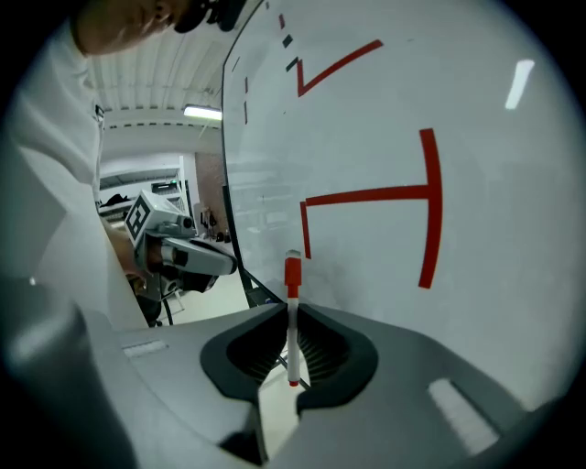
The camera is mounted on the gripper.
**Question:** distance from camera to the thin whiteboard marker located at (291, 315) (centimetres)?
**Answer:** ~10.9 cm

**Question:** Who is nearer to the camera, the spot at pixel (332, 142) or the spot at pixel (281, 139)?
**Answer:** the spot at pixel (332, 142)

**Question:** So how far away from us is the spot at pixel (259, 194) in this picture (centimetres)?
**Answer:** ~26.9 cm

